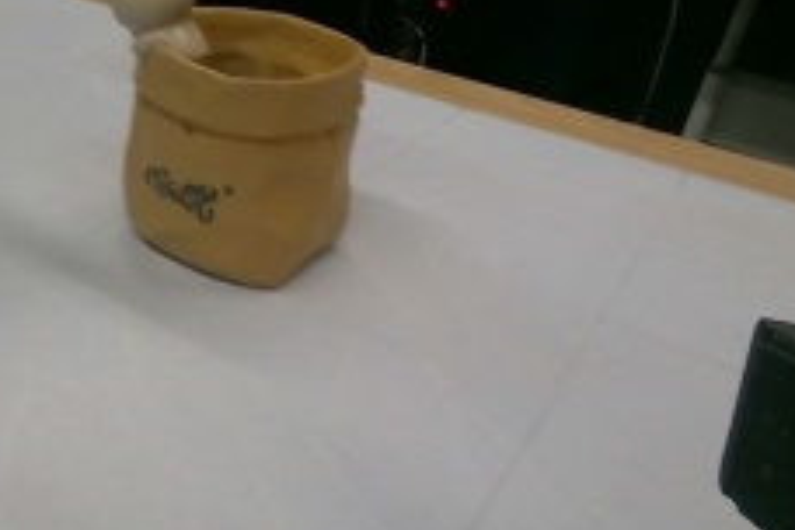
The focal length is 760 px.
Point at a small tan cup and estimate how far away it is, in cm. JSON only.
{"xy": [242, 141], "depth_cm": 23.8}
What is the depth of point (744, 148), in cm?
149.0
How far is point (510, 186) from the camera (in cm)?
34.7
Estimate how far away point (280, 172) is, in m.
0.246
